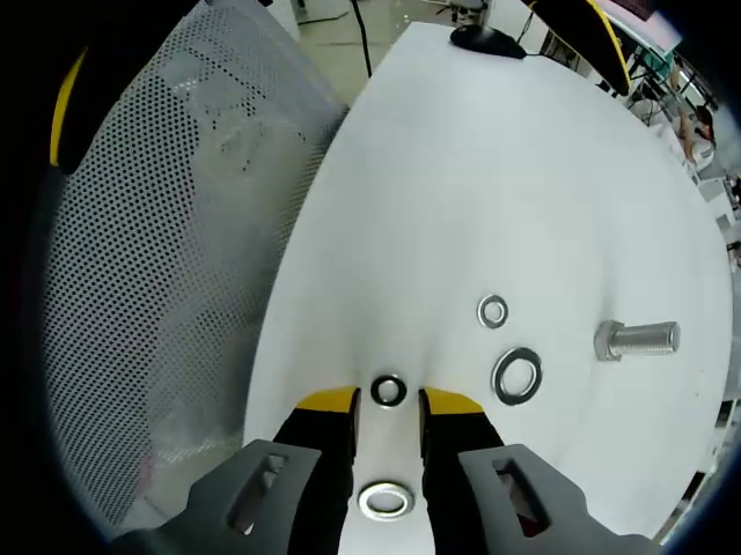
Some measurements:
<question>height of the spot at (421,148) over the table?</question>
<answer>It's 0 mm up.</answer>
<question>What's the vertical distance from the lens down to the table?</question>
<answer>It's 135 mm up.</answer>
